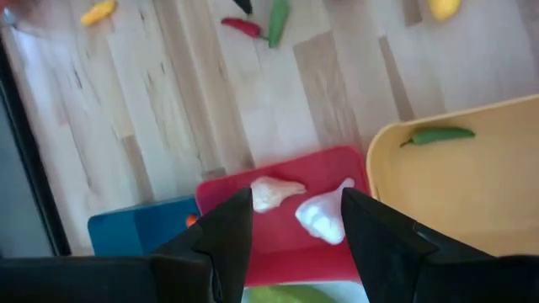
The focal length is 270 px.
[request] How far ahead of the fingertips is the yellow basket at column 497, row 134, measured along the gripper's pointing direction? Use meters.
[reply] 0.154 meters.
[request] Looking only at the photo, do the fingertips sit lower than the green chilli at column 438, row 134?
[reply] Yes.
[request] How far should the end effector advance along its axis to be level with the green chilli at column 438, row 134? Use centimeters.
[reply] 16.1 centimeters.
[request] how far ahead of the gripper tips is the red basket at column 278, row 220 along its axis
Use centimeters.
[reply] 20.2 centimeters.
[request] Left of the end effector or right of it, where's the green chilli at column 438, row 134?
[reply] Right.
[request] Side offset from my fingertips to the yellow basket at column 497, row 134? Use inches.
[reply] 8.1 inches right.
